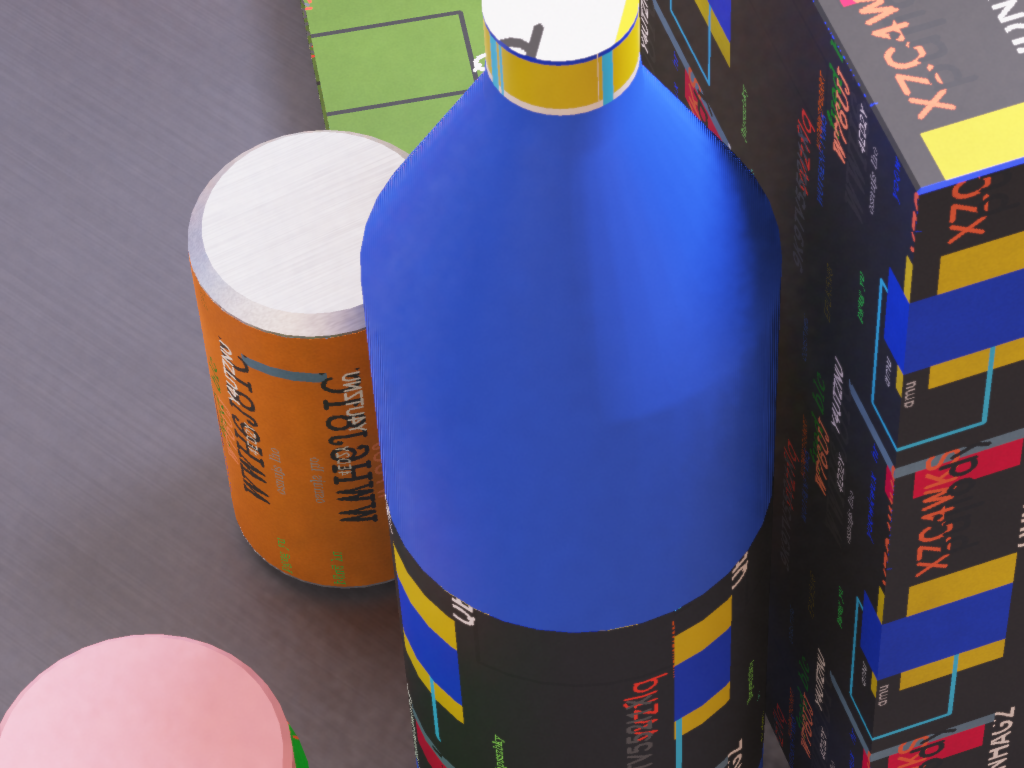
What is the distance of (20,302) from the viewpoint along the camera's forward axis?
104.6 cm

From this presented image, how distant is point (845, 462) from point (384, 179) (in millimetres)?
169

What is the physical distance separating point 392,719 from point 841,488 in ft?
0.643

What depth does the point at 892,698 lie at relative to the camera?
0.837m

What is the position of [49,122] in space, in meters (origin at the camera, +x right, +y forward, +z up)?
(-0.139, 1.086, 0.079)

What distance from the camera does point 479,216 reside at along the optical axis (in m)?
0.714

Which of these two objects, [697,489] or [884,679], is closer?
[697,489]

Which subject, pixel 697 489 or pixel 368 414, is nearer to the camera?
pixel 697 489

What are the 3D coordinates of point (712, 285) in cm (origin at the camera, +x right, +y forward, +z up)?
(4.0, 72.7, 2.0)

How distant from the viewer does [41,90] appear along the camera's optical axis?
3.586 ft

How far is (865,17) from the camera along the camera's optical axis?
71.1cm

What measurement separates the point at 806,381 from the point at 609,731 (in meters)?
0.092

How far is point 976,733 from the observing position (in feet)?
2.838

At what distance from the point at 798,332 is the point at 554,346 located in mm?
100

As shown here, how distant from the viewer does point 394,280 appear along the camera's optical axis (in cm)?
73.8

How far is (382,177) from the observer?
2.987ft

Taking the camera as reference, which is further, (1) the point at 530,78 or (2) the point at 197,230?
(2) the point at 197,230
